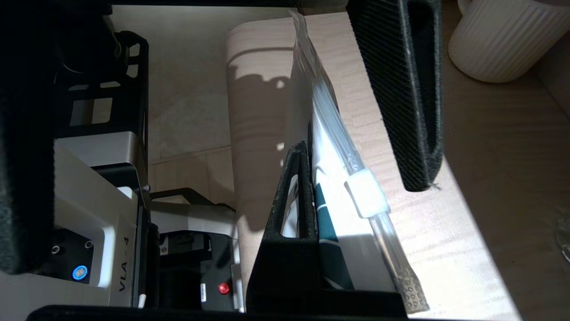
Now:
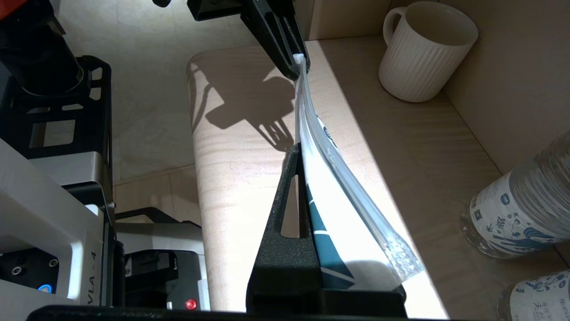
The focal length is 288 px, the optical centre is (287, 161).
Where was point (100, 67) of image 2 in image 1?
[138, 43]
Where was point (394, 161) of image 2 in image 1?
[466, 154]
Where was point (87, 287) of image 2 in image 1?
[119, 274]
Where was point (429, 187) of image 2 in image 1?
[513, 190]
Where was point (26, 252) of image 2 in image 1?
[64, 232]
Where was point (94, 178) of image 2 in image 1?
[129, 159]
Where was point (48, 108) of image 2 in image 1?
[87, 85]
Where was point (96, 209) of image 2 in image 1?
[130, 191]
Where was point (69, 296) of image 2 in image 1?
[100, 284]
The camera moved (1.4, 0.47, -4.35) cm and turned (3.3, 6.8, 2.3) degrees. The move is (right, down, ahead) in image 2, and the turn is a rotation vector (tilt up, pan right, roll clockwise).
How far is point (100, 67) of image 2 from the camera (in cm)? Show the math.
Match in image 1: (138, 43)
Lens distortion: small
Without the rotation = (138, 43) rotated by (-3.3, -6.8, -2.3) degrees = (91, 61)
Parallax in x = 91 − 100 = -9 px, too small to triangulate
Depth by eye ≈ 51.7 cm
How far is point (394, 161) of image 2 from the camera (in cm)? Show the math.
Match in image 1: (466, 154)
Lens distortion: small
Without the rotation = (466, 154) rotated by (-3.3, -6.8, -2.3) degrees = (422, 164)
Parallax in x = 422 − 394 = 28 px
Pixels from centre = 422 − 287 = 135 px
Depth = (focal length × move right − pixels from centre × move ahead) / parallax = (288 × 1.4 − 135 × (-4.35)) / 28 = (403.2 − (-587.25)) / 28 = 990.45 / 28 = 35.4 cm
